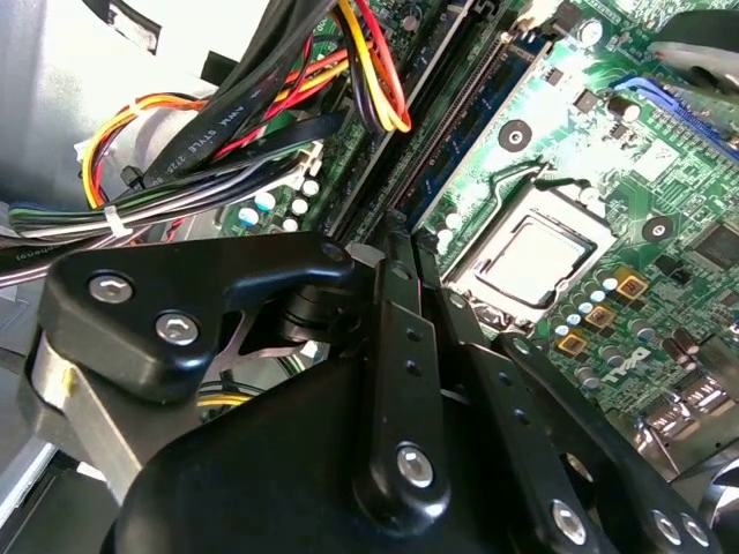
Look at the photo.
1. Say the depth of the surface at (648, 523).
0.076 m.
2. Depth-wise, which is further back, the surface at (268, 44) or the surface at (501, 237)?
The surface at (501, 237).
3. How far is the surface at (472, 429) from where the picture was taken?
0.085 m.
4. Quick sanity check: the surface at (566, 167) more than 0.1 m out from the camera?
Yes.
5. How far is the surface at (501, 237) located from the surface at (268, 44)?
0.119 m.
6. How far from the camera would you say the surface at (482, 214) is?
0.181 m.
7. Roughly how far is the surface at (430, 139) from the surface at (472, 429) in the actual scene?
0.109 m.
8. Can you estimate how far the surface at (566, 167) is from the surface at (648, 523)?
0.128 m.
